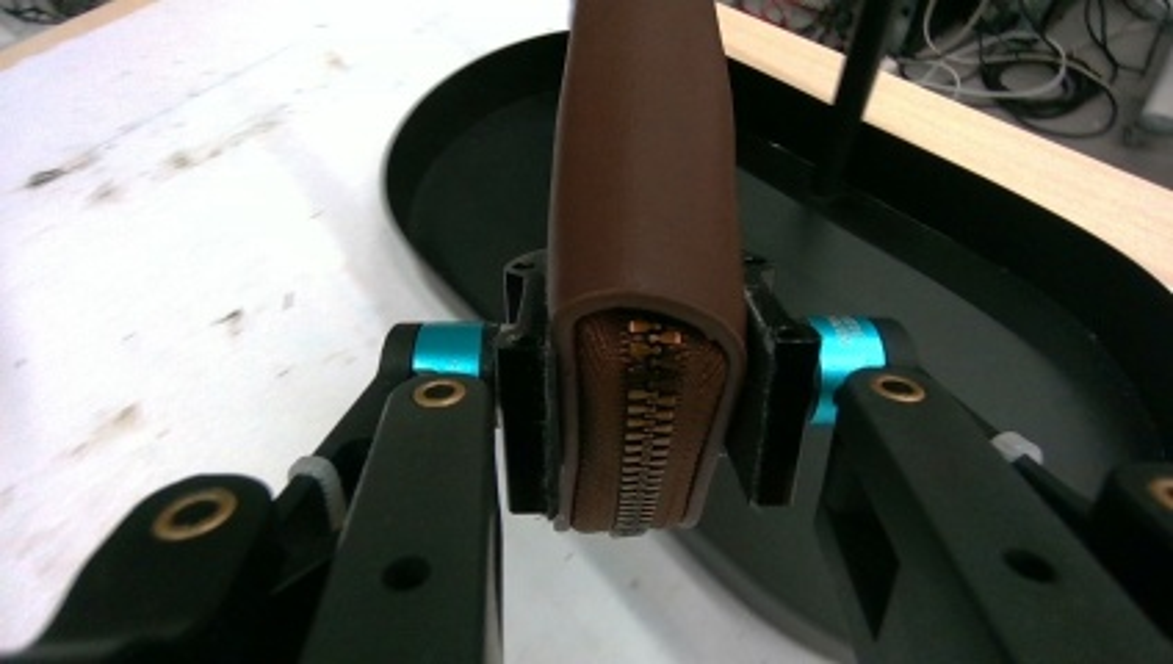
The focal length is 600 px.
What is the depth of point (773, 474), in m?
0.092
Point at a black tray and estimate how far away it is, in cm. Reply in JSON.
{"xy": [1036, 316], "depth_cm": 20.0}
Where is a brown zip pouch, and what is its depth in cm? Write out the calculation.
Location: (645, 236)
Edge pixels: (551, 266), (740, 266)
Size in the image = 740 - 551 = 189 px
Real size ≈ 2.9 cm
Distance from the camera = focal length · real size / size in the image = 600 · 2.9 / 189 = 9.2 cm
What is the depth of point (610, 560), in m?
0.174
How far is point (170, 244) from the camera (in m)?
0.270
